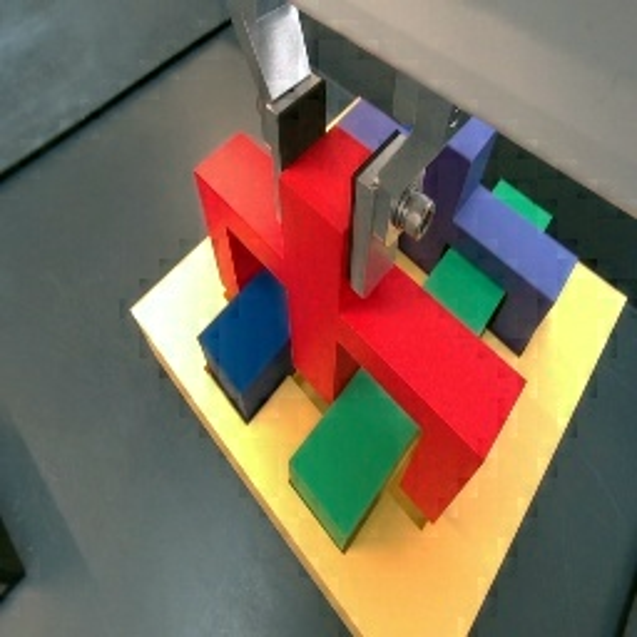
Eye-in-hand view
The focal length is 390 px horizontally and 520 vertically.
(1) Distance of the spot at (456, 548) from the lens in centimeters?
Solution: 19.3
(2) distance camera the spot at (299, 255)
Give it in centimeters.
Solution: 14.9
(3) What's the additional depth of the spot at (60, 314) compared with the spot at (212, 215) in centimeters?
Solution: 11.5
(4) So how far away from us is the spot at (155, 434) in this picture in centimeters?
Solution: 27.2
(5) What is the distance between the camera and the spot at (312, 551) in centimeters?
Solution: 19.2
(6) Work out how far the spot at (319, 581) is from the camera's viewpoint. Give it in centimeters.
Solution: 19.9
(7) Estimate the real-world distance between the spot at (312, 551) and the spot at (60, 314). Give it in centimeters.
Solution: 25.1
